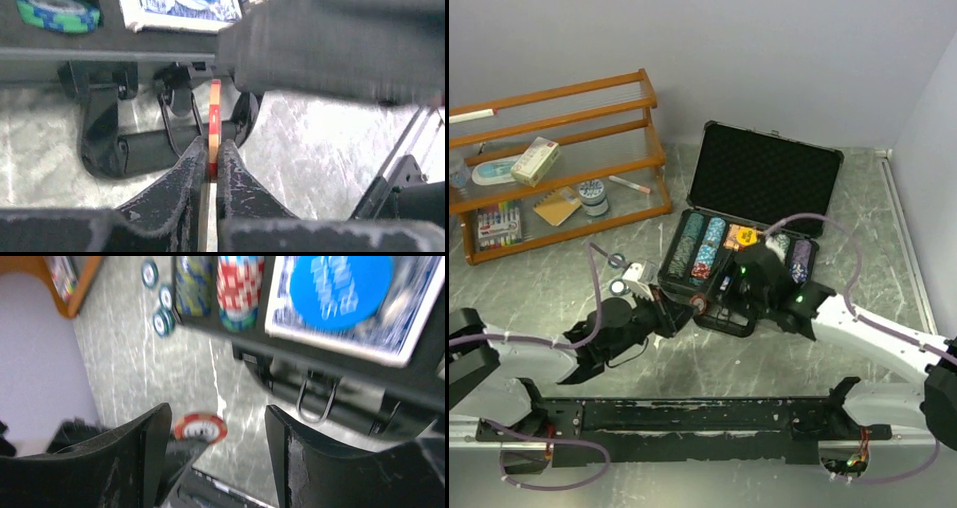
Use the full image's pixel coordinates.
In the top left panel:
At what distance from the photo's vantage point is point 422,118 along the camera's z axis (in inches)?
23.04

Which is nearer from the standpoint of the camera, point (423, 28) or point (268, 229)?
point (268, 229)

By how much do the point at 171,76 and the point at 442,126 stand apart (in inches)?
22.28

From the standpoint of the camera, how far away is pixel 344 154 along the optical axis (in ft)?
1.34

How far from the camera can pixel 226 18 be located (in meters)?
0.25

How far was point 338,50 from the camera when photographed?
0.12 metres

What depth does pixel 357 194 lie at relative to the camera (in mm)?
402

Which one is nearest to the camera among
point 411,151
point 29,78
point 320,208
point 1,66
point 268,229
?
point 268,229

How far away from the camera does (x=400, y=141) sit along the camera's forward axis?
0.51 meters

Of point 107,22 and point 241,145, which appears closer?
point 107,22

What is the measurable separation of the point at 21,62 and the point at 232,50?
10.2cm

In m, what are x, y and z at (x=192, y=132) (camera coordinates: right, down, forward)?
(-0.019, 0.004, 0.248)

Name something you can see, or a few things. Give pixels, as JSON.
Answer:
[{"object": "red chip", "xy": [214, 113]}]

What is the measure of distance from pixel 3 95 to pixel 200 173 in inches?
5.86

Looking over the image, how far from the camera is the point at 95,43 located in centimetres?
18.8

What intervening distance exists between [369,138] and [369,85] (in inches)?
14.52

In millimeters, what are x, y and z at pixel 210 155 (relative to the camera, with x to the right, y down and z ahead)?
(-4, 10, 127)

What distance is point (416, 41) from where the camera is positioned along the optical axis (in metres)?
0.11
